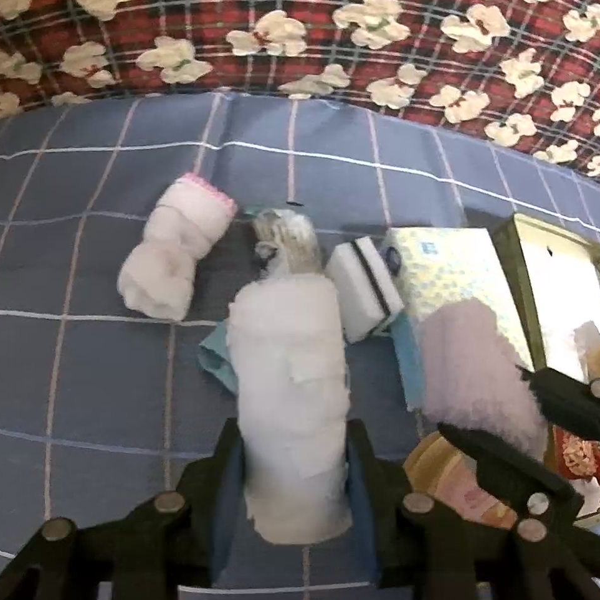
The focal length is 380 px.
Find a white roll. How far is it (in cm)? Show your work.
Pixel: (282, 332)
Endpoints: (238, 416), (349, 403)
Size in the image = sqrt((349 - 238)**2 + (416 - 403)**2) = 112 px
True size ~ 3.2 cm
Depth = focal length * true size / size in the image = 380 * 3.2 / 112 = 10.9 cm
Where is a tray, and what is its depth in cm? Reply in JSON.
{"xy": [573, 295], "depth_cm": 33.8}
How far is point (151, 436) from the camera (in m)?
0.23
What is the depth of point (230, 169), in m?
0.32
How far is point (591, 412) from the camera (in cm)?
9.8
